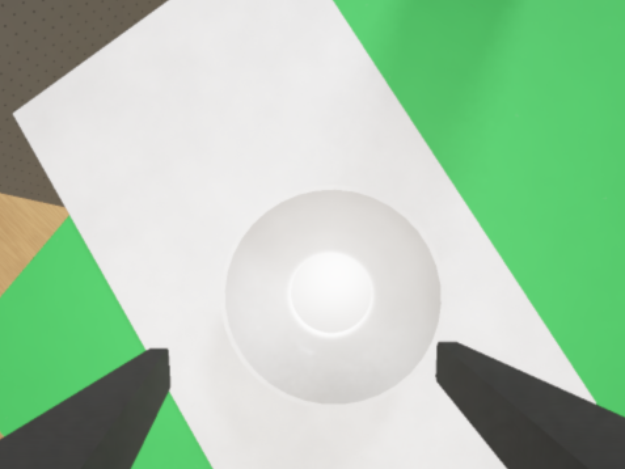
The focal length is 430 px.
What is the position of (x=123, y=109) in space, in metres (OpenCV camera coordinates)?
(-0.146, -0.095, 0.326)

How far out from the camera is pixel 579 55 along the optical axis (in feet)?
1.022

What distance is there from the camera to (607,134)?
1.005ft

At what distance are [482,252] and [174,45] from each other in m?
0.270

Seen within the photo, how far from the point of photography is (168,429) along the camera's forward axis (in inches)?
12.09

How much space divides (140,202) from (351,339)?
0.614 ft

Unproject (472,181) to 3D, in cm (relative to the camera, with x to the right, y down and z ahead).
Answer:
(10.9, -3.5, 30.9)

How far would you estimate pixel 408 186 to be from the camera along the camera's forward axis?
308 millimetres

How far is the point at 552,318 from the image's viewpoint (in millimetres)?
299

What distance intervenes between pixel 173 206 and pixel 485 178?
0.733 ft

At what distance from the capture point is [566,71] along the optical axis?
311 mm

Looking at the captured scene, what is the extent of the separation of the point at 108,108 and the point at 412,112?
228 mm

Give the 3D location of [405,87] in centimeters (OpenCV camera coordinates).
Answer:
(6.4, -10.3, 31.7)

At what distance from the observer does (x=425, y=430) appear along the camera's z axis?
29.4cm

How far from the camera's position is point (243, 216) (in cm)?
31.4

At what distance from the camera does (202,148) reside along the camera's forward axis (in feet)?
1.048
